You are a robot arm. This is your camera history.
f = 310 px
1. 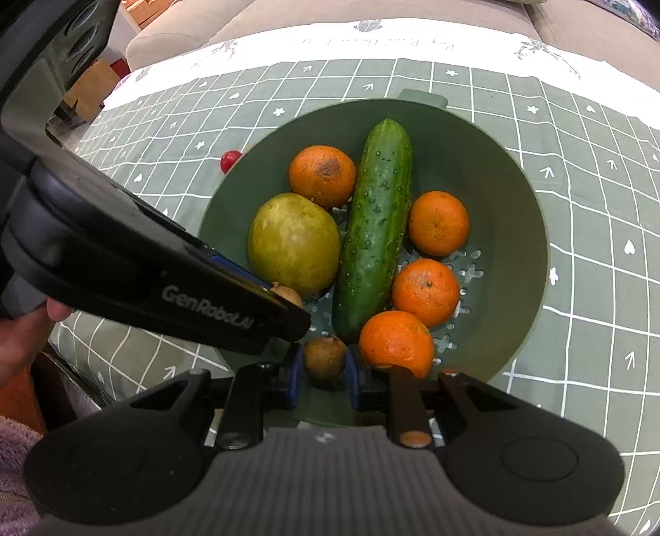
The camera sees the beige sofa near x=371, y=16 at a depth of 384 mm.
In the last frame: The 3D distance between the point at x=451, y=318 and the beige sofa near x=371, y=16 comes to 514 mm.
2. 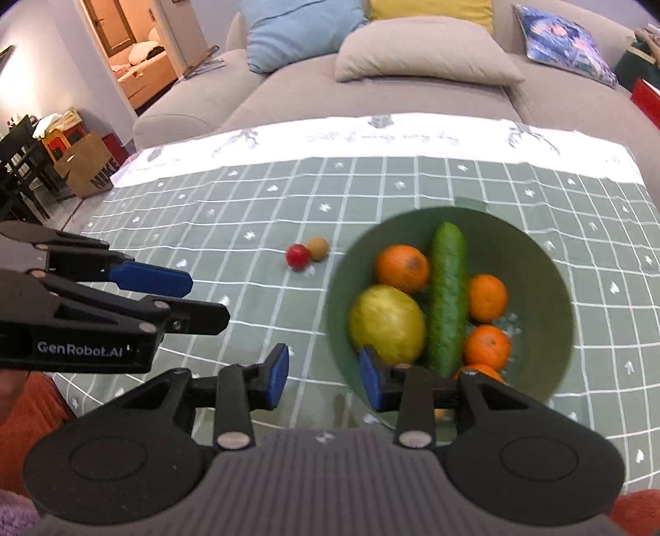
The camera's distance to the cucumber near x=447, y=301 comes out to 240 mm.
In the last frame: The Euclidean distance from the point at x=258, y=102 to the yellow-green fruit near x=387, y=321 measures 727 mm.
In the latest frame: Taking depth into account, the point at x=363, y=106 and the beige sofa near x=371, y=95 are 55 mm apart.
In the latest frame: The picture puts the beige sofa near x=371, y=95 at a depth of 583 mm.
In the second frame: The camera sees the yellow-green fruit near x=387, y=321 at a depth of 227 mm.
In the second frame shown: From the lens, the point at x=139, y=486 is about 38 mm away.
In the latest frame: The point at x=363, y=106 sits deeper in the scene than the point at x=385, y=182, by 151 mm.
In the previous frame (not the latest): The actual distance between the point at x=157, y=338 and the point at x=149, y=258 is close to 243 mm.
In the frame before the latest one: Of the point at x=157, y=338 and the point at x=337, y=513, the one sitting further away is the point at x=157, y=338.
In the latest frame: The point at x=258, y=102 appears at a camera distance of 708 mm.
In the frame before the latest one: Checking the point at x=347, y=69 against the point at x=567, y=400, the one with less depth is the point at x=567, y=400.
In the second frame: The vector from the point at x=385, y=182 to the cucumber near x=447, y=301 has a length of 230 mm.
